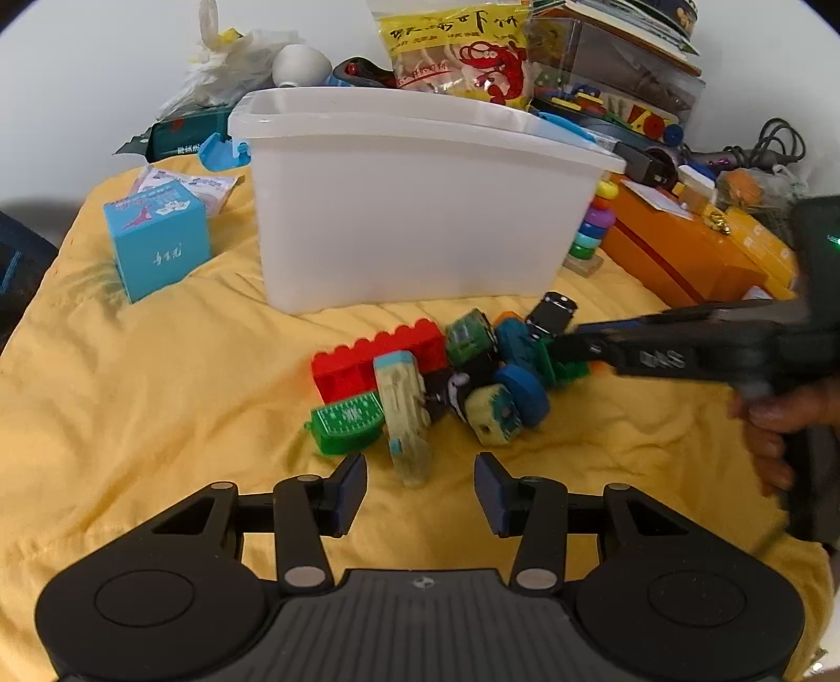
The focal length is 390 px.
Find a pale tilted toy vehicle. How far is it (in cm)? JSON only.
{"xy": [404, 414], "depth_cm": 18.9}
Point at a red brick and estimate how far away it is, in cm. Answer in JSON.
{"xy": [367, 357], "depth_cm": 20.7}
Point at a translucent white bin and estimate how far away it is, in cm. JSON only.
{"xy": [414, 209], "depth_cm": 23.1}
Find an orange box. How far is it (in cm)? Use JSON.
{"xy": [692, 252], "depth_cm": 31.8}
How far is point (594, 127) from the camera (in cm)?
47.4
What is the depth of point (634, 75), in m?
0.435
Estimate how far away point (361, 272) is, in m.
0.258
